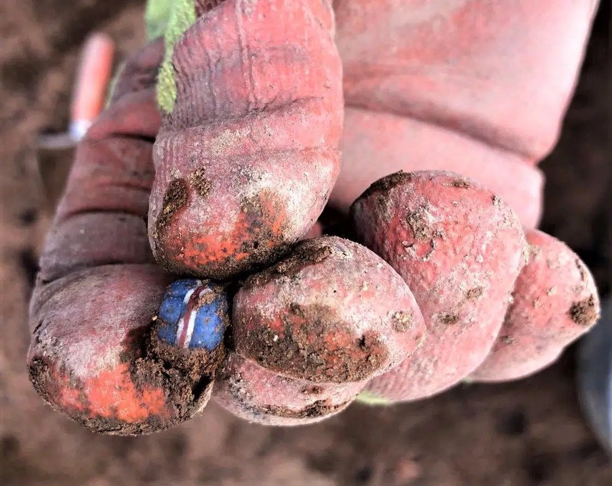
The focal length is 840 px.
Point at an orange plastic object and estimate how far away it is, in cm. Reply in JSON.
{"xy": [90, 82], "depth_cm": 81.8}
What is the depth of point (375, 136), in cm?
43.5
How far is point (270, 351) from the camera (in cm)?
29.7
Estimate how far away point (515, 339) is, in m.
0.368
